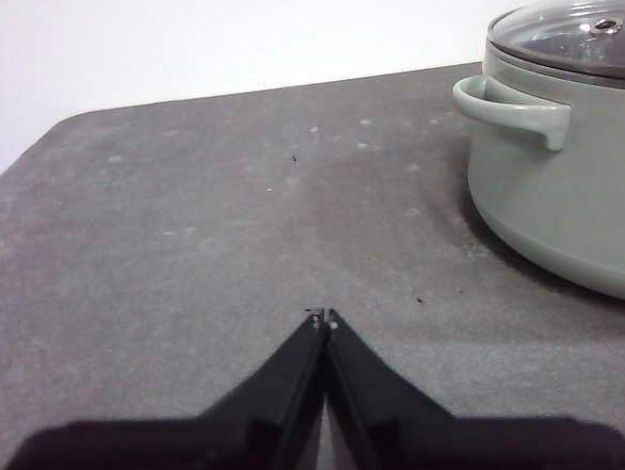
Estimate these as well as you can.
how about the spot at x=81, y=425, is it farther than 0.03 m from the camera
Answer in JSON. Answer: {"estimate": true}
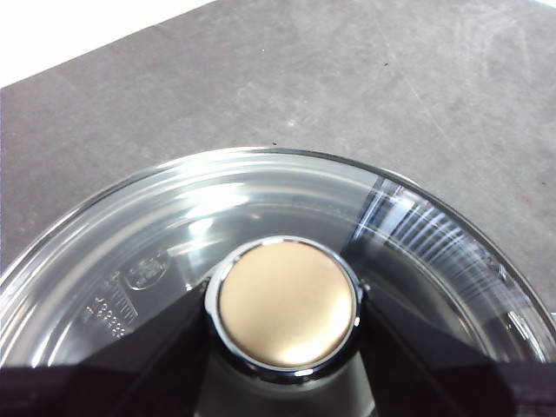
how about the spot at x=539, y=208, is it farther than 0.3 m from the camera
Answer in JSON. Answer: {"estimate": true}
